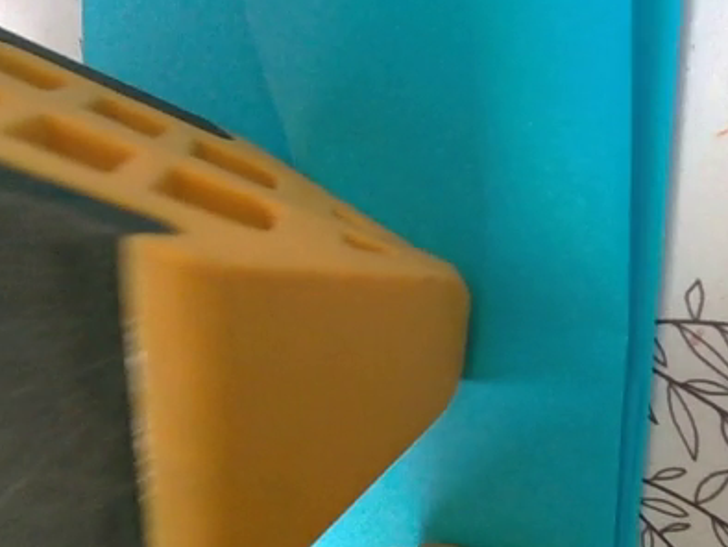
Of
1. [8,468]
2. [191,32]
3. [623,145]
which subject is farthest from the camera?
[191,32]

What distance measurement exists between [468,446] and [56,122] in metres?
0.06

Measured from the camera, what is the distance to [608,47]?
68mm

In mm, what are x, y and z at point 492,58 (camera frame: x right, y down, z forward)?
(13, -22, 76)

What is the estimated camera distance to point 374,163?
0.09 metres

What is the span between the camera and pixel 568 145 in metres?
0.07

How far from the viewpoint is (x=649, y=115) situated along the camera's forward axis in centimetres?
6.7

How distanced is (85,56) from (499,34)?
0.08 metres

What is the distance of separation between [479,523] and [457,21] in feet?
0.19

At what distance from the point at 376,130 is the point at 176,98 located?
0.130ft

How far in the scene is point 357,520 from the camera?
99 millimetres

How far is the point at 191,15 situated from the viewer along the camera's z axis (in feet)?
0.35

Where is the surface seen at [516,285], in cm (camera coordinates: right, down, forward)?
(1.7, 0.1, 7.8)

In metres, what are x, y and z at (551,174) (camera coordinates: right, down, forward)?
(0.019, -0.010, 0.073)

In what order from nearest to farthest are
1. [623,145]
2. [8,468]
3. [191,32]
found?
[8,468] → [623,145] → [191,32]

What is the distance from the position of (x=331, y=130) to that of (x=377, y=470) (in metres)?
0.04

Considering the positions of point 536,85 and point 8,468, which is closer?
point 8,468

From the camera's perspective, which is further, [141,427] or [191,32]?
[191,32]

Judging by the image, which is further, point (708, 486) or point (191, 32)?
point (191, 32)

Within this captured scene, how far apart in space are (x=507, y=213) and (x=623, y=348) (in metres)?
0.02

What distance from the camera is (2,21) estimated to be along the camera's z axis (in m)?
0.15

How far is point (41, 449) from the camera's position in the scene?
4.9 cm

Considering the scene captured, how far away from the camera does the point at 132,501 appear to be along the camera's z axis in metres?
0.05
